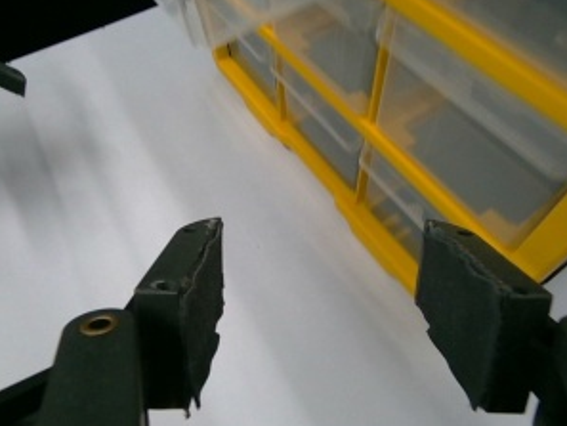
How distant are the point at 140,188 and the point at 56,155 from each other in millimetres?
115

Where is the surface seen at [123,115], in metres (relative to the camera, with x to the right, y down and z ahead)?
(-0.185, -0.112, 0.477)

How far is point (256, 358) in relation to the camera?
0.318 m

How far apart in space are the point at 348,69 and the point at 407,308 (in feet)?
0.620

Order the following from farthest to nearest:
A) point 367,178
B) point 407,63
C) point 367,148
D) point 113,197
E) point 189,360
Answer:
point 113,197, point 367,178, point 367,148, point 407,63, point 189,360

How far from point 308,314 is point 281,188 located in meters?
0.128

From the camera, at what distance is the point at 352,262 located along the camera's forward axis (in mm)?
355

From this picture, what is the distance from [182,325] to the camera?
70 mm

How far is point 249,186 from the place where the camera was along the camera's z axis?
407 millimetres

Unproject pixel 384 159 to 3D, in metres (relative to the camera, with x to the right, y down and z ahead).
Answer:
(0.068, -0.036, 0.281)

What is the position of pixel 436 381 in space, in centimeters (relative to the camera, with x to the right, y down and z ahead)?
(11.1, 12.3, 30.1)

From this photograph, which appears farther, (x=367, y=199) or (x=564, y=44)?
(x=367, y=199)

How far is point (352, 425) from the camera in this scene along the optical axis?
28.9cm

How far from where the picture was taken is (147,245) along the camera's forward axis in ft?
1.243

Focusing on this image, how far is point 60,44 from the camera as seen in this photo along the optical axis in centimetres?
55.5

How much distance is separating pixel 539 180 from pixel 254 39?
0.891 ft

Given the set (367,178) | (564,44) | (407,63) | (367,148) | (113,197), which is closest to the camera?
(564,44)

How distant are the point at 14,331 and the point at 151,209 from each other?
15.3cm

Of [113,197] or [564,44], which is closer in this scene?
[564,44]

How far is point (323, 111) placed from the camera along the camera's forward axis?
0.317 m

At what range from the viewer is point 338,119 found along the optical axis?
30.4cm

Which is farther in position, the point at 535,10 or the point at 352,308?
the point at 352,308

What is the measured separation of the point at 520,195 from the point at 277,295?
8.02 inches
